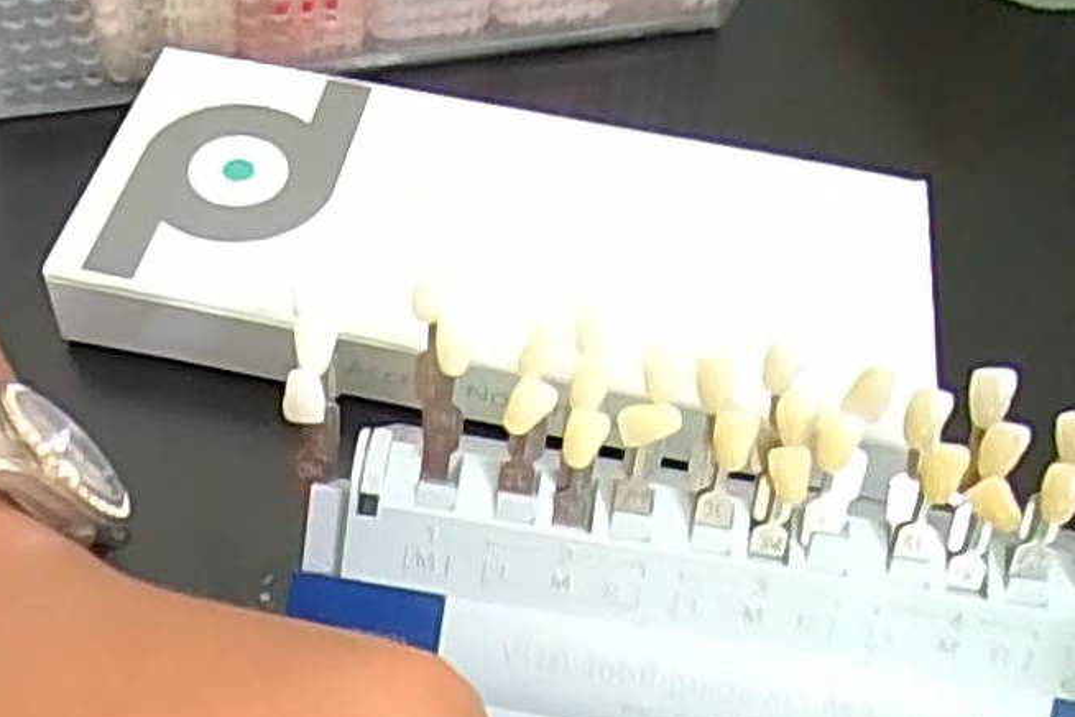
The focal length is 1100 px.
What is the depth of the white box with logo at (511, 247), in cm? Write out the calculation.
Opposite edges: (80, 196), (936, 347)
True size ≈ 22.7 cm
Size in the image = √((936 - 80)² + (347 - 196)²) = 869 px
Distance from the camera = focal length · true size / size in the image = 1100 · 22.7 / 869 = 28.7 cm
